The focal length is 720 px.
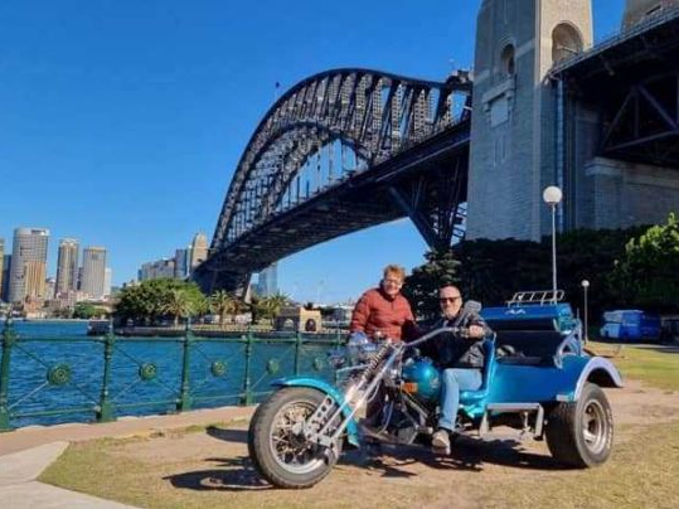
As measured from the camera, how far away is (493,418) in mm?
6094

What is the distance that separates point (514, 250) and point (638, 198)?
40.8ft

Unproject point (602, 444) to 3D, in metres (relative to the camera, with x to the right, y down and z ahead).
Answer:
(2.37, 1.70, 6.39)

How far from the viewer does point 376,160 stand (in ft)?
247

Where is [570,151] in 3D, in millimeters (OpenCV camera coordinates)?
(15591, -6942, 48125)

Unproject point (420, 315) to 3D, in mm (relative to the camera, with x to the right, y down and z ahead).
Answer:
(5530, 4188, 48968)

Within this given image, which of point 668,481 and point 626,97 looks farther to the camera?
point 626,97

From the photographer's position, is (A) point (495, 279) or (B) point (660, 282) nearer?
(B) point (660, 282)

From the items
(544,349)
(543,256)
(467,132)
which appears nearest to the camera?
(544,349)

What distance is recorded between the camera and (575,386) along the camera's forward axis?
6077 millimetres

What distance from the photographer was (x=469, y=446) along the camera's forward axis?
7.23 m

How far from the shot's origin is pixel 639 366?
62.3 feet

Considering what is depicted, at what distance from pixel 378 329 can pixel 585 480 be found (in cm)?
206

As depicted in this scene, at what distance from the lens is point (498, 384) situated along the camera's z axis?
610cm

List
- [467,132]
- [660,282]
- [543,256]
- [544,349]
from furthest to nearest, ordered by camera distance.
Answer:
1. [467,132]
2. [543,256]
3. [660,282]
4. [544,349]

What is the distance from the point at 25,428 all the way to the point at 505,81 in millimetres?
48472

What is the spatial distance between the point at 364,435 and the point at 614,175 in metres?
47.8

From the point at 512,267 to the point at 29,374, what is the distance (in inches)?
1118

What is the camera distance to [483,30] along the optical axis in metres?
55.6

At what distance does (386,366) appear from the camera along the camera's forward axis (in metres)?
5.44

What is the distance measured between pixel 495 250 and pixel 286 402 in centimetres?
4140

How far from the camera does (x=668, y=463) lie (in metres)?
6.22

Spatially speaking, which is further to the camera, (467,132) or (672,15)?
(467,132)
